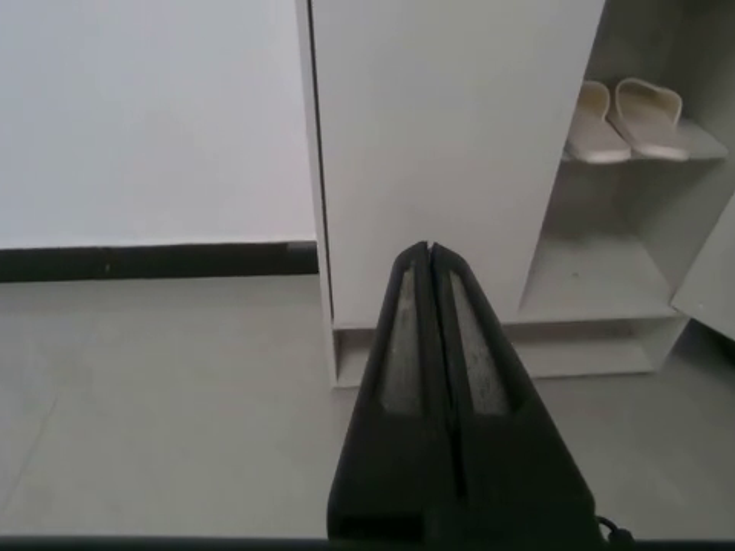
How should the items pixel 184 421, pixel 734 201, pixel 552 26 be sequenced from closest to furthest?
pixel 552 26
pixel 734 201
pixel 184 421

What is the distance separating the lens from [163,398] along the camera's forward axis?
734 mm

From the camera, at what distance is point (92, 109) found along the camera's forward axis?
2.350ft

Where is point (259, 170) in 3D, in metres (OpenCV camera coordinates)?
(-0.168, -0.164, 0.789)

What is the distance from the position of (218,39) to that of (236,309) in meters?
0.414

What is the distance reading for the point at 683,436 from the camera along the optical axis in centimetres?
69.0

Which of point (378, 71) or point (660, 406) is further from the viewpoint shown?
point (660, 406)

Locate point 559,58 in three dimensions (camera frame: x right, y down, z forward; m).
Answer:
(0.167, -0.189, 0.428)

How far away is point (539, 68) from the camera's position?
43.1 cm

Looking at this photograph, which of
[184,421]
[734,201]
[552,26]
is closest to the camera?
[552,26]

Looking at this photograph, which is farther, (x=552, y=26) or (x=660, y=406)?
(x=660, y=406)

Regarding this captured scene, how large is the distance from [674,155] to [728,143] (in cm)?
10.3

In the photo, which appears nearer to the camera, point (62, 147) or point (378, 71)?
point (378, 71)

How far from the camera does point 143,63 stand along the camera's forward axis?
67.7cm

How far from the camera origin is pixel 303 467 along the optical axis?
65.3 cm

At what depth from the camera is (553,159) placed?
0.495 m

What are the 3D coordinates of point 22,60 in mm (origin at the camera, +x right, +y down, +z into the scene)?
(-452, -282, 670)

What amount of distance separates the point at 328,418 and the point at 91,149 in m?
0.528

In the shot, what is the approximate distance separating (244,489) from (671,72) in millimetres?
817

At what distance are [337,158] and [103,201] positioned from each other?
1.710ft

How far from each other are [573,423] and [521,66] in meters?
0.507

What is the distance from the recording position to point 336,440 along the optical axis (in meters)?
0.680

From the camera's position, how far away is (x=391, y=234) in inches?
21.16
